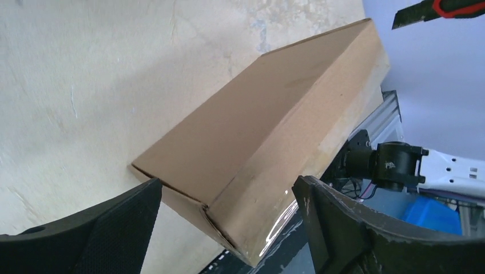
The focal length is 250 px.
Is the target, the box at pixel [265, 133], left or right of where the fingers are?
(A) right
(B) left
(A)
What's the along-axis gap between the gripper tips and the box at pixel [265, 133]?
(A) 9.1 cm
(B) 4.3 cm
(B)
